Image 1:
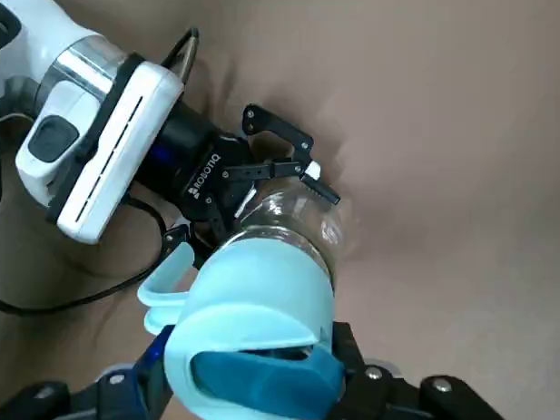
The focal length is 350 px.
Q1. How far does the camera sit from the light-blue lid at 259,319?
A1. 11.3 centimeters

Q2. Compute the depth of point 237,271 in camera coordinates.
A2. 13.2 centimeters

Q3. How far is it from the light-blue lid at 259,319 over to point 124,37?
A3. 31.2 centimeters

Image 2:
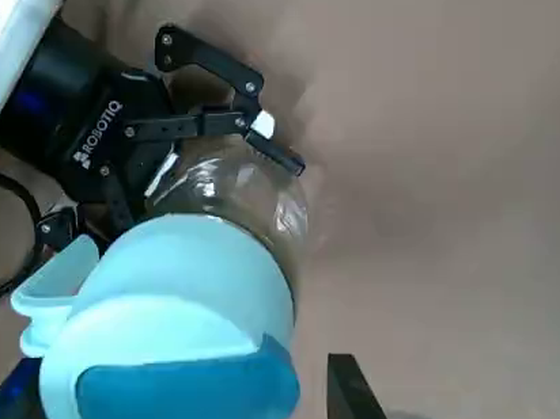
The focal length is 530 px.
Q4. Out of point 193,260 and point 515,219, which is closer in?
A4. point 193,260

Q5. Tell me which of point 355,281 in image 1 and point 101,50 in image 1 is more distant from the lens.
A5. point 355,281 in image 1

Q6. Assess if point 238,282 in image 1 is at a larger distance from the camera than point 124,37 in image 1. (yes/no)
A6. no

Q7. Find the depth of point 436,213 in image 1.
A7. 30.6 centimeters

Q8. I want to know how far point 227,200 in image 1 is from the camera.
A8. 29.0 centimeters

